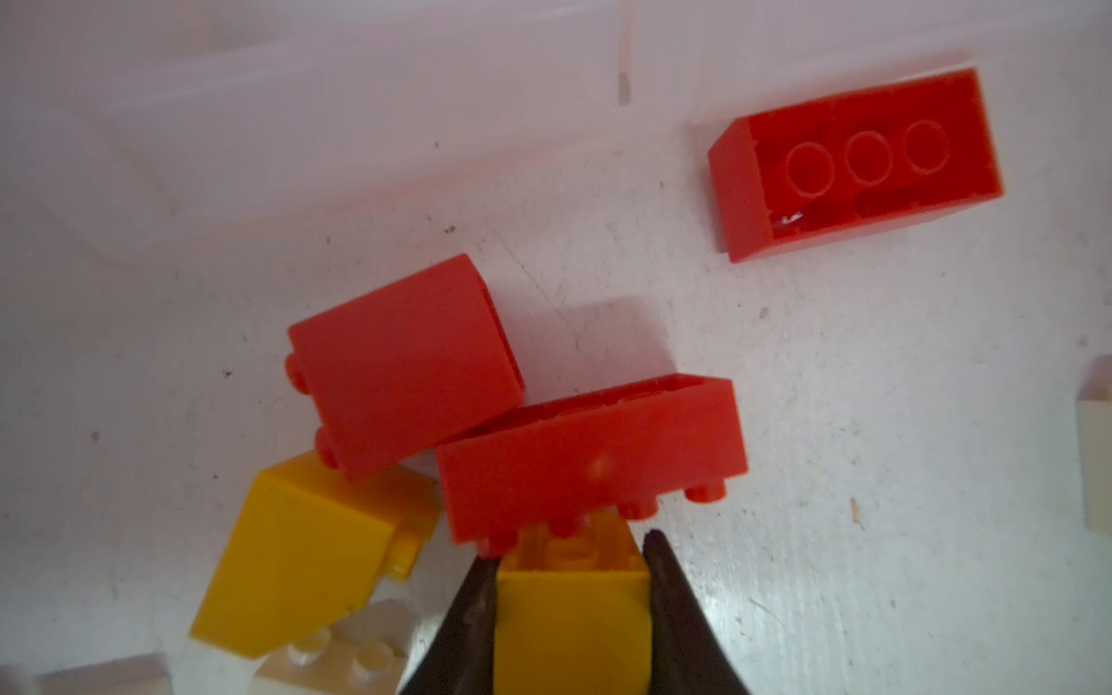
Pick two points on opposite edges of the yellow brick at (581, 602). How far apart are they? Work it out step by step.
Physical size ≈ 2.9 cm
Opposite edges: (497, 602), (649, 602)
Apparent size = 649 - 497 = 152 px
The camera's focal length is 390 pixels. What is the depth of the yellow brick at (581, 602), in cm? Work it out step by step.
Distance from the camera = focal length · physical size / apparent size = 390 · 2.9 / 152 = 7.4 cm
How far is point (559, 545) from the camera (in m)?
0.085
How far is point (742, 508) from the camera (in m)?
0.114
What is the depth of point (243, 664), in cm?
10.4
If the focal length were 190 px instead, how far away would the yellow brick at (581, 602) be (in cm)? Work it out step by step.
Distance from the camera = focal length · physical size / apparent size = 190 · 2.9 / 152 = 3.6 cm
